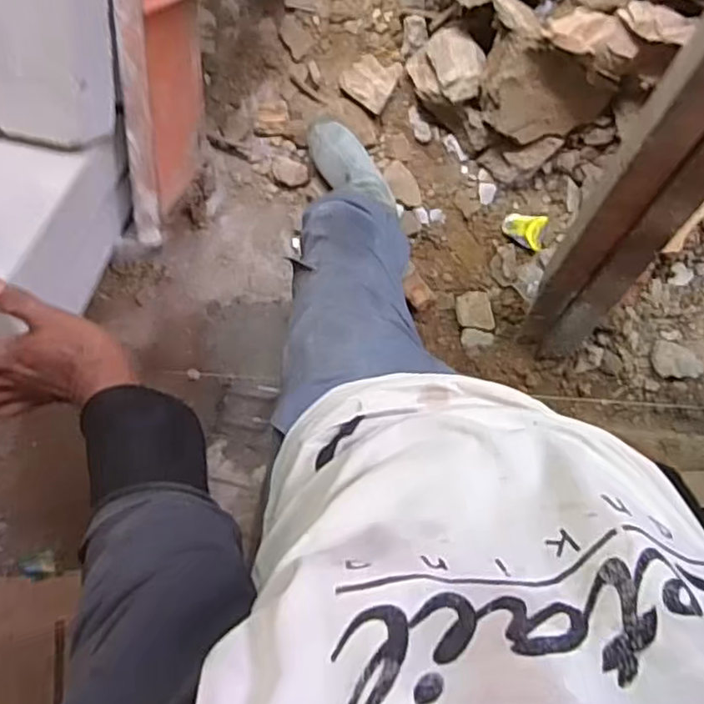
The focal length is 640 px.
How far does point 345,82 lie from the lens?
4.053 ft

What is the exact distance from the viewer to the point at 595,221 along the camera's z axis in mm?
969

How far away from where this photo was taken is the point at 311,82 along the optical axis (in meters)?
1.257

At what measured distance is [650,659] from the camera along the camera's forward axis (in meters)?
0.260

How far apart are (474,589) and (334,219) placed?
1.904 feet

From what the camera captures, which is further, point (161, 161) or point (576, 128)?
point (576, 128)

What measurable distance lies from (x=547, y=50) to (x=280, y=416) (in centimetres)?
78.0

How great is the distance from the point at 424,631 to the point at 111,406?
35.8 centimetres

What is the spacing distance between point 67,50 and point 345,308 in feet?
1.329

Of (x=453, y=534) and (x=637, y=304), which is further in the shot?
(x=637, y=304)

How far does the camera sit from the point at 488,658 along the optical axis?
26.3 cm

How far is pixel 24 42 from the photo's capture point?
2.229ft

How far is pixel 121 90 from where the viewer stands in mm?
753

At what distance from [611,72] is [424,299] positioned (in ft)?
1.885

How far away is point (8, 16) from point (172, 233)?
2.301 ft

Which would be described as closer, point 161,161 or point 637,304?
point 161,161

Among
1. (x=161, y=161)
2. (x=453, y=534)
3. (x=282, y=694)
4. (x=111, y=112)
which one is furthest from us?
(x=161, y=161)

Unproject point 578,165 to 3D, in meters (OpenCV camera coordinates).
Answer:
(0.476, -0.395, 1.237)

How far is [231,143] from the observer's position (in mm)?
1312

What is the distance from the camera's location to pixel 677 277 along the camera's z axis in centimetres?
133.5

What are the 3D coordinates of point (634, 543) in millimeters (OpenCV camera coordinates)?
(138, 88, 315)

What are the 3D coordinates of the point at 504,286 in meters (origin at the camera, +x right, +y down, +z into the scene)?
(0.343, -0.157, 1.369)

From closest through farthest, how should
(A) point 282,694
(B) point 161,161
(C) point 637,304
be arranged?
(A) point 282,694
(B) point 161,161
(C) point 637,304
